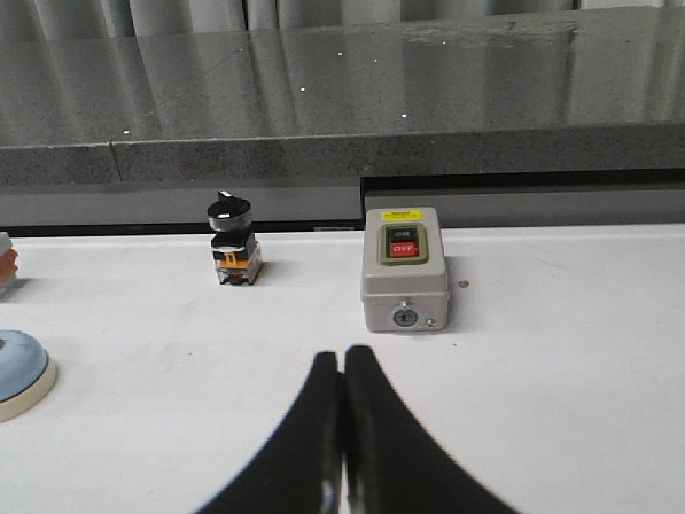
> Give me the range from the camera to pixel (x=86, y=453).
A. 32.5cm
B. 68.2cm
A
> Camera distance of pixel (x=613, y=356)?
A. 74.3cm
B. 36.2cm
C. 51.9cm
B
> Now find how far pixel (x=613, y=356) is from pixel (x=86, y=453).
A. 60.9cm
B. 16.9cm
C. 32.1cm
C
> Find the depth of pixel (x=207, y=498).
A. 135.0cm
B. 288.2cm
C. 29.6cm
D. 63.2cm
C
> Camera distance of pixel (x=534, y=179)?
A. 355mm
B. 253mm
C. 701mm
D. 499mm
D
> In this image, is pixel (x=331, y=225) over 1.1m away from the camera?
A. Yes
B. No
B
